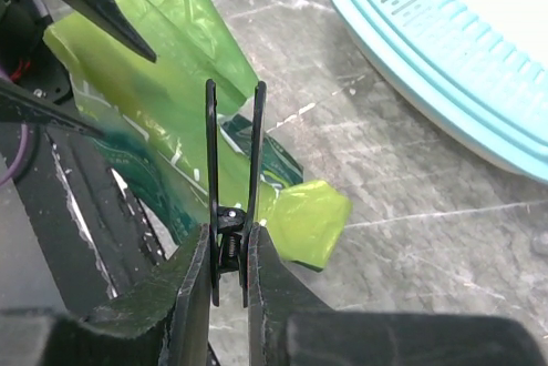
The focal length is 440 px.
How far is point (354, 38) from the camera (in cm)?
39.3
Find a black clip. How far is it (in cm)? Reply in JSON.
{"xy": [231, 223], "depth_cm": 14.4}
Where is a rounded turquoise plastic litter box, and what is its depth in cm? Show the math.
Location: (477, 87)
Endpoints: (417, 107), (490, 27)
Apparent size = √((490 - 417)² + (107 - 27)²) = 108 px
Actual size ≈ 8.7 cm
Depth = focal length · actual size / apparent size = 440 · 8.7 / 108 = 35.4 cm
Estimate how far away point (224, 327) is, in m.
0.428
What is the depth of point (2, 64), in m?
0.512
